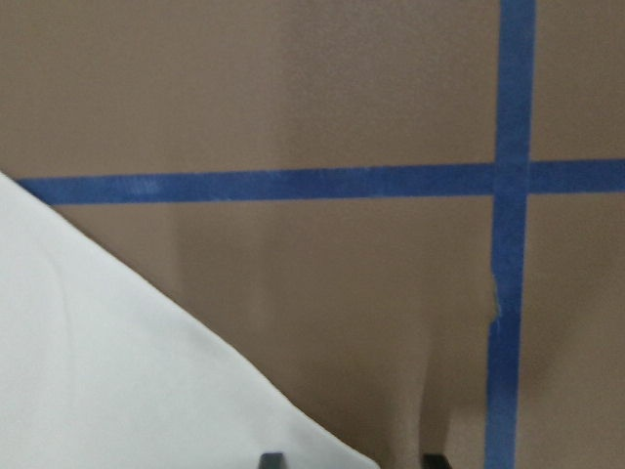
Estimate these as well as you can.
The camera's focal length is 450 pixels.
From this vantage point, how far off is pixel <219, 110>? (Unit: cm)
about 15.0 cm

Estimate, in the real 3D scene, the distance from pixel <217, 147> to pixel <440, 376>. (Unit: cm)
about 10.9 cm

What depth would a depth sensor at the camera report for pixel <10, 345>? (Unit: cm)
about 17.4 cm

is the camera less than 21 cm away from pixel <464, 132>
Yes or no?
yes

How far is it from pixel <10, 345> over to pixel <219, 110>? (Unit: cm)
about 12.2 cm

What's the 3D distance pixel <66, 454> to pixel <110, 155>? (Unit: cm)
about 11.8 cm

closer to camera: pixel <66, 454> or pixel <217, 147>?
pixel <217, 147>

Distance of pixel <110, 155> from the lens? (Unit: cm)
about 15.8 cm

